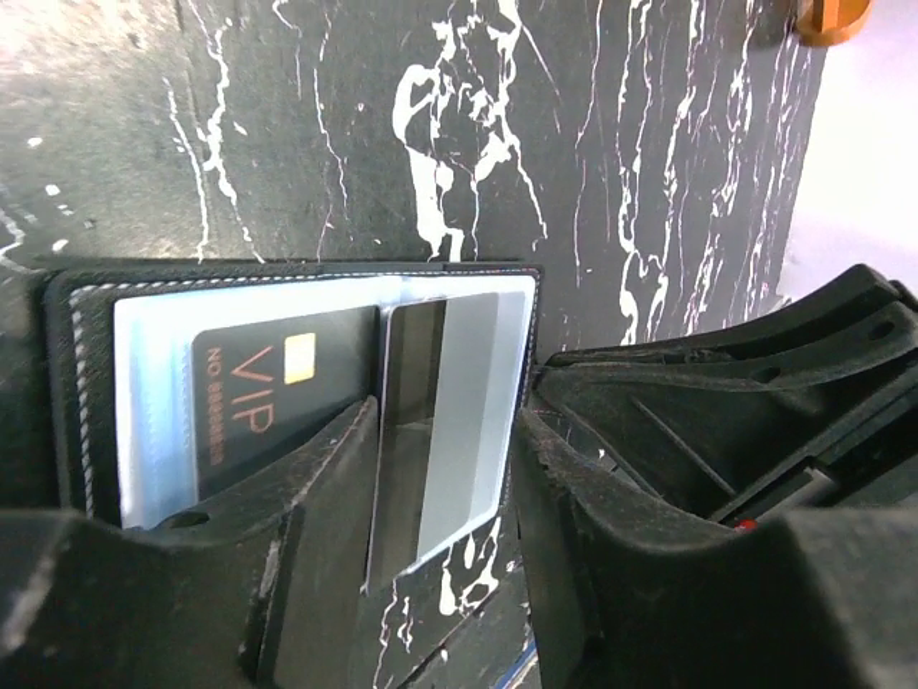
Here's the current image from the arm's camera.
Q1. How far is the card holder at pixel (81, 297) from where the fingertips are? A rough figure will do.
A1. It's 0.09 meters.

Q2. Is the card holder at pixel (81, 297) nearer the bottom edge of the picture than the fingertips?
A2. No.

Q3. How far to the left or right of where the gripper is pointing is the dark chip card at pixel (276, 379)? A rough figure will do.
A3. 0.04 meters left, more or less.

